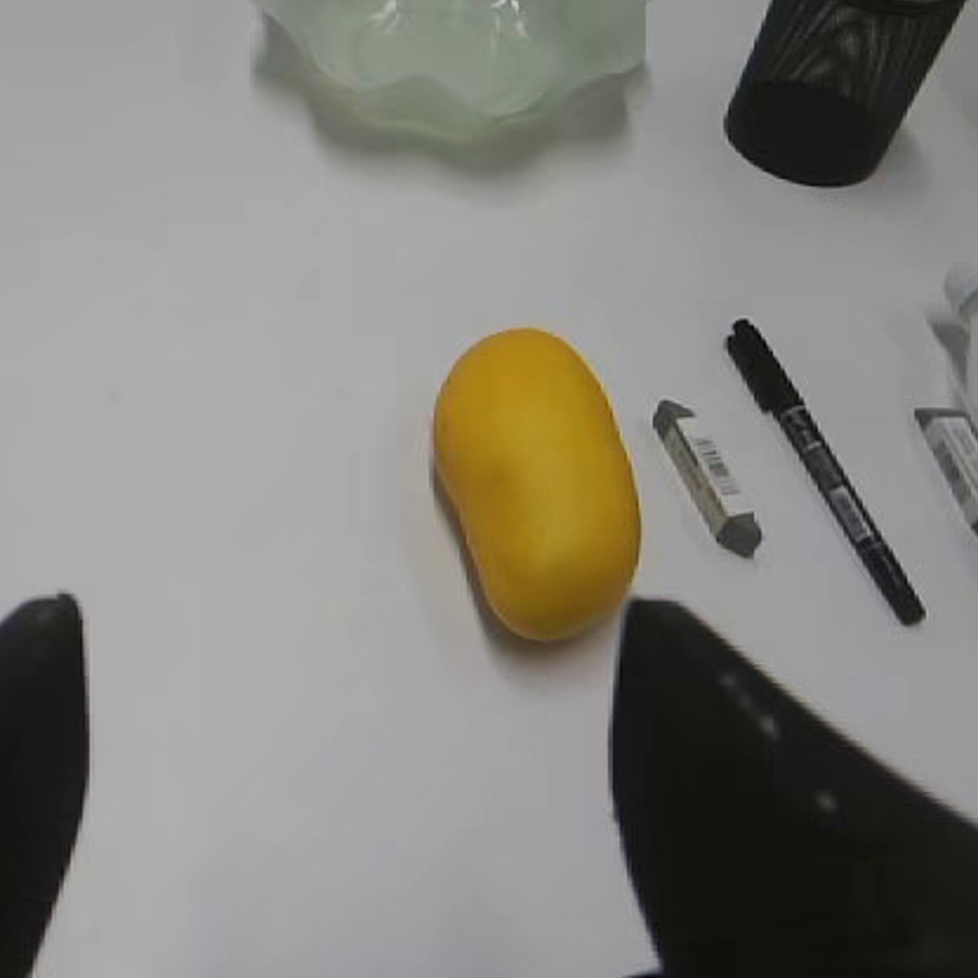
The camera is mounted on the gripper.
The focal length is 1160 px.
The fingertips would come level with the mango after a forward move of 23.9 centimetres.
The left-right offset of the mango with respect to the end effector is 6.5 centimetres to the right.
